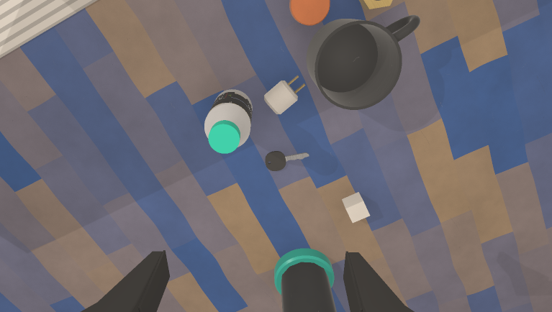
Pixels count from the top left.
Which is at less depth: the bottle near (229,121) or the plug near (281,96)? Reply in plain English.

Of the bottle near (229,121) and the plug near (281,96), the camera is closer to the bottle.

how far apart the bottle near (229,121) and the cylinder near (309,5)
Reply in plain English.

distance from the bottle near (229,121) to the cylinder near (309,5) is roughly 15.5 centimeters

Measure the straight-line distance from the block near (355,207) to the key near (281,159). Reply in plain English.

Measured point to point, the block near (355,207) and the key near (281,159) are 11.9 centimeters apart.

Quick one: depth of the key near (281,159)? Reply in plain English.

The key near (281,159) lies at roughly 47.1 centimeters from the camera.

ok so the cylinder near (309,5) and the block near (355,207), which one is further away from the camera in this shot
Reply in plain English.

Depth comparison of the cylinder near (309,5) and the block near (355,207): the farther is the block.

Which has more distance from the camera: the spot at (376,221) or the mug near (358,60)? Reply in plain English.

As for the mug near (358,60) and the spot at (376,221), the farther away is the spot at (376,221).

